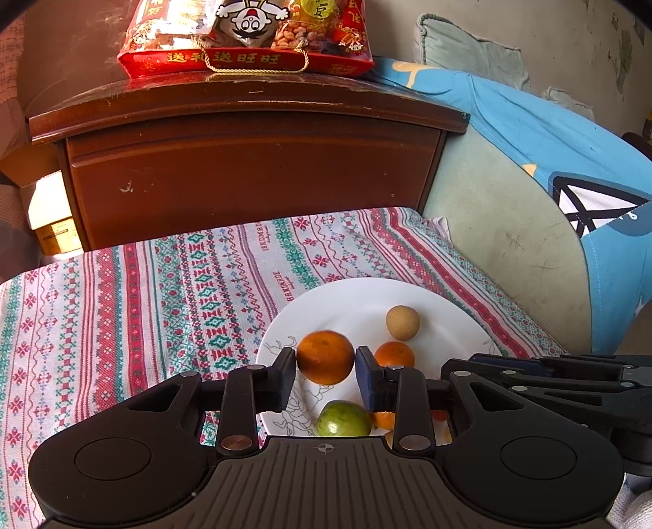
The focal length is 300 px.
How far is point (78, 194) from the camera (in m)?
0.22
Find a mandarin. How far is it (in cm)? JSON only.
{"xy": [324, 355], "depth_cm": 14.3}
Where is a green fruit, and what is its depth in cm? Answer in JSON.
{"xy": [340, 417], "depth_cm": 16.1}
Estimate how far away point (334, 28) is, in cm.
35.0
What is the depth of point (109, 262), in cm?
24.0
